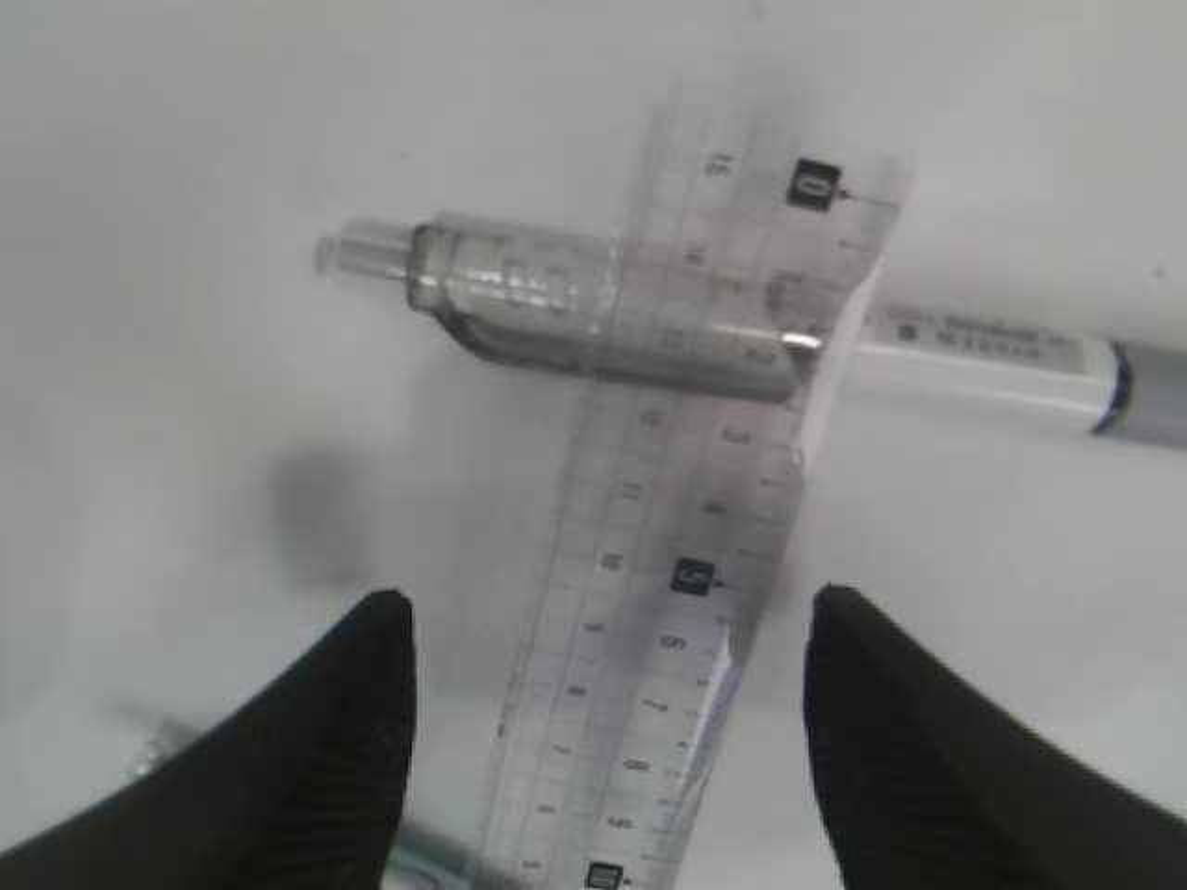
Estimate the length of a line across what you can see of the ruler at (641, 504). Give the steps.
True size ≈ 3.1 cm
Edges: (565, 481), (783, 548)
Apparent size = √((783 - 565)² + (548 - 481)²) = 228 px
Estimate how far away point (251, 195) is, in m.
0.112
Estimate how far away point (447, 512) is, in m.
0.126
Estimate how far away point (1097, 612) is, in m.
0.126
